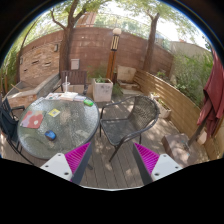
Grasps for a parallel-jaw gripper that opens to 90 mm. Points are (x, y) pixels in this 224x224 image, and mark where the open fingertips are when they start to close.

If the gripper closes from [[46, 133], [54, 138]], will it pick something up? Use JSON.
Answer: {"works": false, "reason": "too_narrow"}

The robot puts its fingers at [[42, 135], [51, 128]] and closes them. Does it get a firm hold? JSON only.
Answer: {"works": false, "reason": "slips"}

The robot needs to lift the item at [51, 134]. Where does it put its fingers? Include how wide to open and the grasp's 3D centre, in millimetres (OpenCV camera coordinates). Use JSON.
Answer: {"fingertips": [[47, 141], [53, 131]], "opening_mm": 85, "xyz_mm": [-372, 148, 419]}

